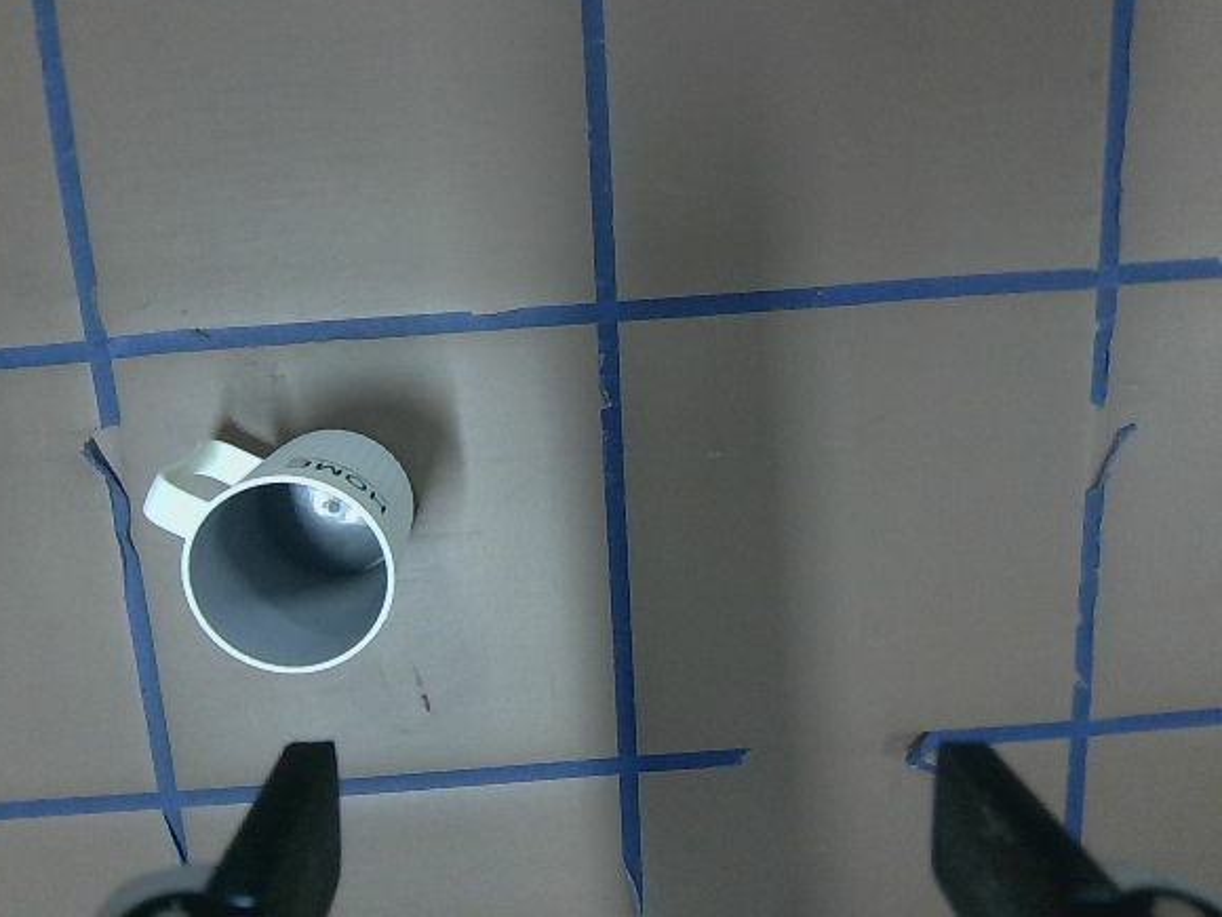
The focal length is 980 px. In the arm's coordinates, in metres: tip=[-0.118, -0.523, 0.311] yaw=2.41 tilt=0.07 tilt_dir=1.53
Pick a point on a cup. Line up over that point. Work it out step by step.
Cup: at (291, 553)
Where the gripper would land: (554, 425)
Gap right in the picture ~ -0.129 m
Gap up in the picture ~ -0.058 m
Picture right, in the arm's axes = (cos(yaw), sin(yaw)) = (cos(2.41), sin(2.41)) = (-0.744, 0.668)
Picture up, in the arm's axes = (-sin(yaw), cos(yaw)) = (-0.668, -0.744)
Move = gap right * picture right + gap up * picture up = -0.129 * (-0.744, 0.668) + (-0.058) * (-0.668, -0.744) = (0.135, -0.043) m
Goal = tip + move = (-0.118, -0.523) + (0.135, -0.043) = (0.017, -0.566) m
Length of the move = sqrt(0.135**2 + (-0.043)**2) = 0.142 m
Lined up to begin with (within 0.02 m)? 0.142 >= 0.02, so no
